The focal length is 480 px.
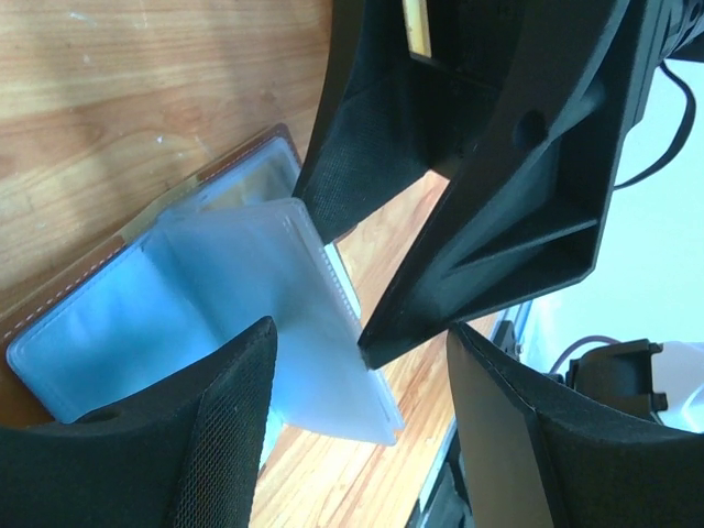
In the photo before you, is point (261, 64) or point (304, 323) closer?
point (304, 323)

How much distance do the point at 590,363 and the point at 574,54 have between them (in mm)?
343

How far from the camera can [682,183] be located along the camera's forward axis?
1.837 feet

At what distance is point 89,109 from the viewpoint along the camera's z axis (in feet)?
0.47

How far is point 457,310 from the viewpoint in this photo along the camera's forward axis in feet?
0.49

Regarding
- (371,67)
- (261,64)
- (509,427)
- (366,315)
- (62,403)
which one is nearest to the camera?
(509,427)

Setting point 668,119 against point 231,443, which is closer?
point 231,443

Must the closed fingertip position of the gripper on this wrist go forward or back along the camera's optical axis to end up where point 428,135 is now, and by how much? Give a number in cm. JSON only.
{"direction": "forward", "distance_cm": 4.0}

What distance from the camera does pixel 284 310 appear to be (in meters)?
0.15

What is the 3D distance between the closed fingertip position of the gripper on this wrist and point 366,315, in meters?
0.12

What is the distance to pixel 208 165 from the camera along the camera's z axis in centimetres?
17.8

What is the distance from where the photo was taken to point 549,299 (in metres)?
0.71

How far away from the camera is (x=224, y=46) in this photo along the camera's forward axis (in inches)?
7.53

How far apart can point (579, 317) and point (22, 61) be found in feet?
2.40

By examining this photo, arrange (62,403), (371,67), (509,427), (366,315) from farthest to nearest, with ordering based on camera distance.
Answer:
(366,315), (371,67), (62,403), (509,427)

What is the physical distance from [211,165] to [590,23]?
0.433ft

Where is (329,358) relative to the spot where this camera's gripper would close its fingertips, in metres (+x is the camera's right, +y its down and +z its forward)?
(-0.011, 0.010, 0.001)

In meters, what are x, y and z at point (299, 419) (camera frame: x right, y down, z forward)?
(-0.020, 0.059, 0.181)

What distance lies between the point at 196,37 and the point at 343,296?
0.383 feet

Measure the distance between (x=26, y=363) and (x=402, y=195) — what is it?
9.41 inches

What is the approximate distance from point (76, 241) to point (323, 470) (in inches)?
6.06

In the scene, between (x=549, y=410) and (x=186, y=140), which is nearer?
(x=549, y=410)

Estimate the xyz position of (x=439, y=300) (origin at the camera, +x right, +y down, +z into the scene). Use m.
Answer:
(0.026, 0.011, 0.142)

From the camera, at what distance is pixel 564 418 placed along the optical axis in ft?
0.24

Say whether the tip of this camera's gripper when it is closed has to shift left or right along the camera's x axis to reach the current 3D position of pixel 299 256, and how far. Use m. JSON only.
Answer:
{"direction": "left", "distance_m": 0.018}

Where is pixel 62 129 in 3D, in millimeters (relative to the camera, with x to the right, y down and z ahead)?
(-82, -38, 137)

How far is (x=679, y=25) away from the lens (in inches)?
5.80
